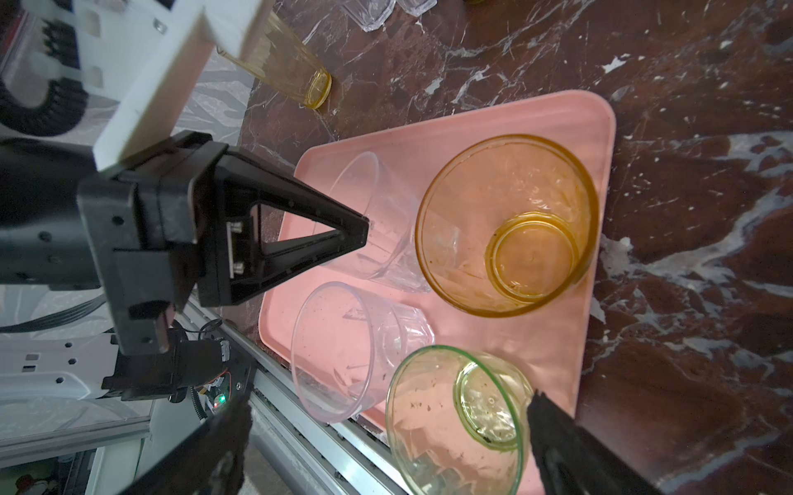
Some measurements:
are your jaws right of the short amber dimpled tumbler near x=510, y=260?
A: No
B: Yes
-> A
From what you can see on screen, is the short amber dimpled tumbler up or down from the pink tray near x=538, y=341?
A: up
B: down
-> A
Looking at this photo, which direction (right or left) should the gripper shift to avoid the pink tray near x=538, y=341?
A: right
B: left
-> B
